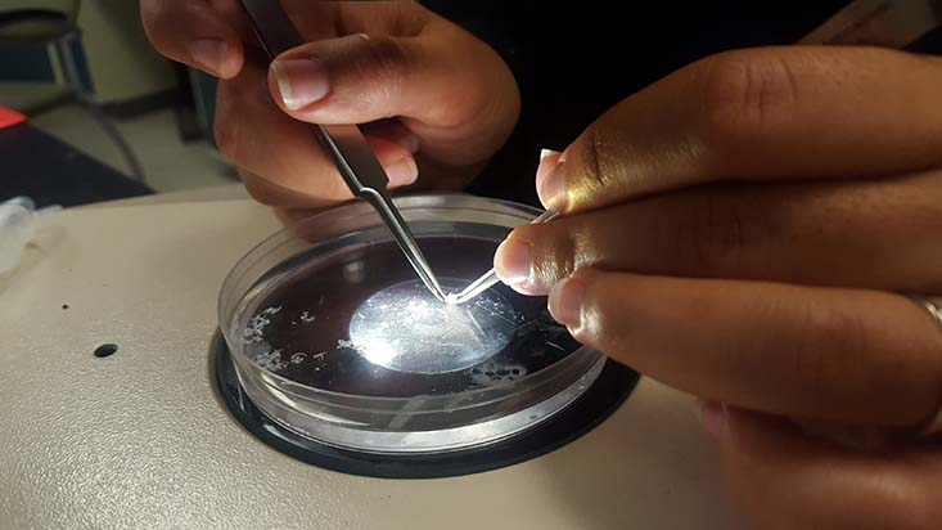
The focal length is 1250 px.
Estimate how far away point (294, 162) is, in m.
0.339
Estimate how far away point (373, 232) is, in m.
0.336
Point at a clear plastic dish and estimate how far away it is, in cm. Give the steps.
Position in the image: (392, 341)
Edge pixels: (219, 302), (600, 364)
Size in the image = √((600 - 219)² + (364 - 302)²) = 386 px
Physical size ≈ 9.0 cm
Depth = focal length · physical size / size in the image = 1250 · 9.0 / 386 = 29.1 cm
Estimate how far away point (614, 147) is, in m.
0.246
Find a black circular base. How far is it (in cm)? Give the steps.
Position in the image: (431, 465)
Edge pixels: (249, 430), (627, 395)
Size in the image = √((627 - 249)² + (430 - 395)²) = 380 px
Physical size ≈ 8.1 cm
Depth = focal length · physical size / size in the image = 1250 · 8.1 / 380 = 26.6 cm
